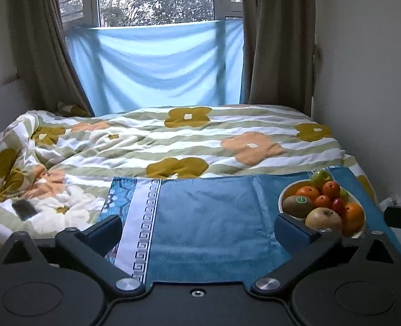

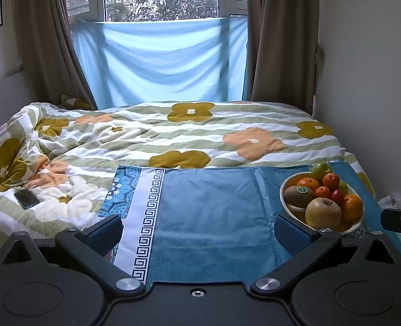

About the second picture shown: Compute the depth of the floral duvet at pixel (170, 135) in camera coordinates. The camera is 117.3 cm from the floral duvet at pixel (170, 135).
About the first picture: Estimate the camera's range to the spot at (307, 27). 131.4 cm or so.
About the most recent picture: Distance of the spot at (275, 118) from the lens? Somewhere near 131.6 cm.
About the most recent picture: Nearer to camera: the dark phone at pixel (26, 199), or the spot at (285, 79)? The dark phone at pixel (26, 199) is closer.
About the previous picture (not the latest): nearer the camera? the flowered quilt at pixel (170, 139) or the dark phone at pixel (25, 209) The closer one is the dark phone.
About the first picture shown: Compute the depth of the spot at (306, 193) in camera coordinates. Around 46.2 cm.
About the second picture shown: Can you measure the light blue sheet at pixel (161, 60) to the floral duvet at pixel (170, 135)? That's roughly 77.3 cm.
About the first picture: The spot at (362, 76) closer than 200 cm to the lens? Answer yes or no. yes
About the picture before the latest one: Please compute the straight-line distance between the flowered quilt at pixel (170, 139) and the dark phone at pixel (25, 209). Somewhere around 76.5 cm.
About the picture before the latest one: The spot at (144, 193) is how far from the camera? 55.2 cm or so.
